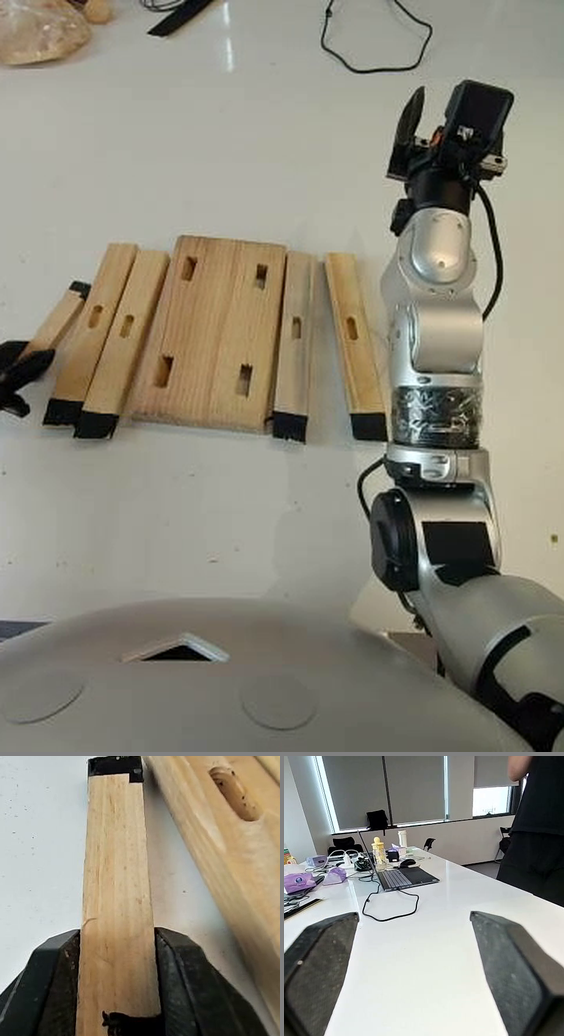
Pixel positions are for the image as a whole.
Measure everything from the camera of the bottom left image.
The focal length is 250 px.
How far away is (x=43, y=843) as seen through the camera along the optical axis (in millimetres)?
134

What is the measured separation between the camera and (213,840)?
107mm

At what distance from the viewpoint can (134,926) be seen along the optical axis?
3.70 inches

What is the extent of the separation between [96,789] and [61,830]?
0.029 meters

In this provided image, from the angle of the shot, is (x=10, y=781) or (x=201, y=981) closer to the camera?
(x=201, y=981)

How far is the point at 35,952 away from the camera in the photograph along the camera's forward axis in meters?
0.070

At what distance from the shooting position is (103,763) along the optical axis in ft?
0.454

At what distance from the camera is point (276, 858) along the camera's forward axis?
0.328 feet

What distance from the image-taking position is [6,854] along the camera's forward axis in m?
0.128

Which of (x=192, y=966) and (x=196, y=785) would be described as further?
(x=196, y=785)

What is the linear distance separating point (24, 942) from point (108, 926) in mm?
44

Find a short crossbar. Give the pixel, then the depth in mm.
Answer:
(118, 871), 106 mm

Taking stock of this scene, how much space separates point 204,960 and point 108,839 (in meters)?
0.069

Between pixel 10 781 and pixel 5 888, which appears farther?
pixel 10 781

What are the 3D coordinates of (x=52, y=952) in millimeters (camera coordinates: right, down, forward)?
(-26, 17, 70)

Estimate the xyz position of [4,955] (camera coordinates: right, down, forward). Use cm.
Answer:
(-6.0, 2.7, 10.3)

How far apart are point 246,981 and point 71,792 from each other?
0.451 ft

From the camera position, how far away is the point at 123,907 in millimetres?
98
